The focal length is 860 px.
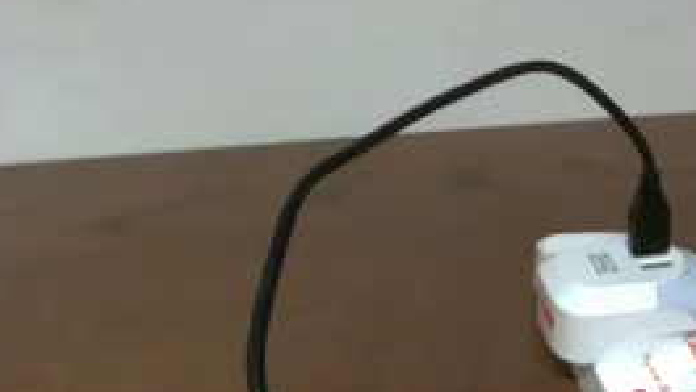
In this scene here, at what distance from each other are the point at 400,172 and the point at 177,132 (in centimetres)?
16.6

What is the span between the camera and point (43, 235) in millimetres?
535

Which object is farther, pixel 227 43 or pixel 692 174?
pixel 227 43

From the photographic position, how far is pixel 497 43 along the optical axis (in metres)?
0.607

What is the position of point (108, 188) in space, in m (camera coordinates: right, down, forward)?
(-0.158, -0.004, 0.591)

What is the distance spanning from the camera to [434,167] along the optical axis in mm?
578

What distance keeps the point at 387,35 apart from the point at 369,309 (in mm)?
239

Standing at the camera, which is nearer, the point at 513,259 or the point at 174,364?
the point at 174,364

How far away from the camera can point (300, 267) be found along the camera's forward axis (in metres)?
0.478

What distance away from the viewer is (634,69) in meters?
0.619

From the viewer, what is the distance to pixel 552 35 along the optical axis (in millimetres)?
606

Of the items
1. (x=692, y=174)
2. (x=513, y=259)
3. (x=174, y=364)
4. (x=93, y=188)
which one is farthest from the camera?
(x=93, y=188)

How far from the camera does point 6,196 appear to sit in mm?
591

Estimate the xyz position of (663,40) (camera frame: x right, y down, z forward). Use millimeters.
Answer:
(230, -112, 610)

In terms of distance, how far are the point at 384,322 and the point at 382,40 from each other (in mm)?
248

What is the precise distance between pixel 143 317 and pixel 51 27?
0.244 meters

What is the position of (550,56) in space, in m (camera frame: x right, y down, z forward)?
(0.146, -0.100, 0.612)

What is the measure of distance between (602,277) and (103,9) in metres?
0.395

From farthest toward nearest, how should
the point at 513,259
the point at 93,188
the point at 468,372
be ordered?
the point at 93,188, the point at 513,259, the point at 468,372

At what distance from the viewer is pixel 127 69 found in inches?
23.88

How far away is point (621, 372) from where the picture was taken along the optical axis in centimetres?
33.2

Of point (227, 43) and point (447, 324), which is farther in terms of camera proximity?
point (227, 43)

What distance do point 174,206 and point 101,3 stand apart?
5.71 inches
